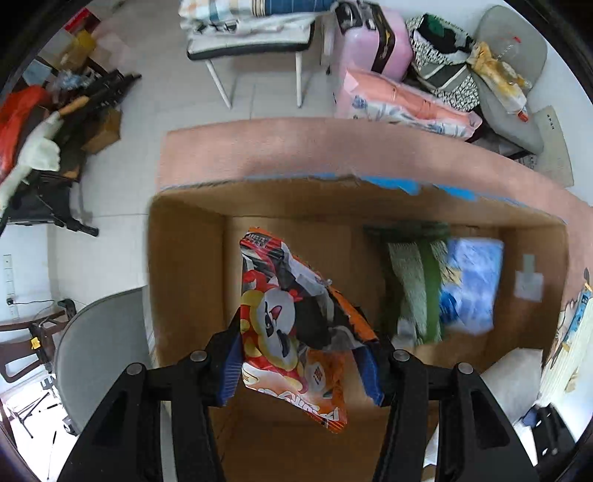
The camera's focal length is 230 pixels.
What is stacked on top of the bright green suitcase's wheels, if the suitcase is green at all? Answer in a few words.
The suitcase is pink, not green.

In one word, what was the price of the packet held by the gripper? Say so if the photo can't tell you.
Unknown

Checking: how far is the spot at (480, 293) from my camera right now, in metres?
0.163 m

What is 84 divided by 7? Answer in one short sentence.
84 divided by 7 is 12.

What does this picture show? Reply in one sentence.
A black gripper holds a red and orange snack bag over an open cardboard box containing other packages, with chairs and assorted items around the room.

From the camera, how far is the spot at (453, 222), in metres?
0.183 m

Tell me the distance from the viewpoint to the spot at (255, 360). (Unit: metres)
0.089 m

